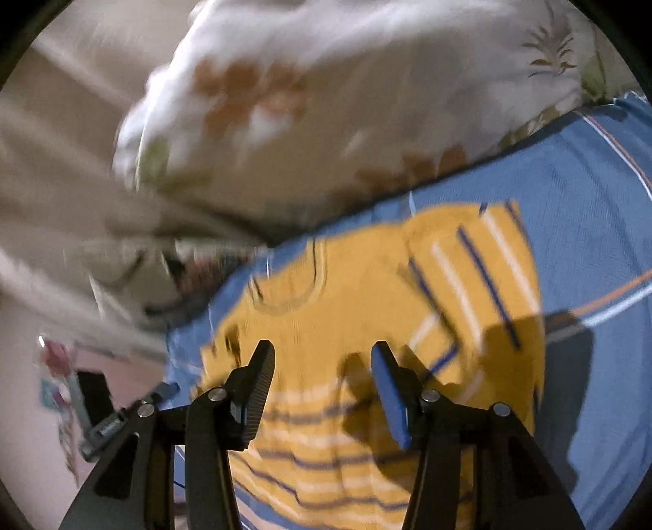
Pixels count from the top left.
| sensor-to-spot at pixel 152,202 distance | 0.28 m |
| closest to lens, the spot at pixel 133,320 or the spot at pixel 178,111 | The spot at pixel 178,111 |
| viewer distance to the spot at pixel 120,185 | 0.23 m |
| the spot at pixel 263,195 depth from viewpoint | 0.23 m |
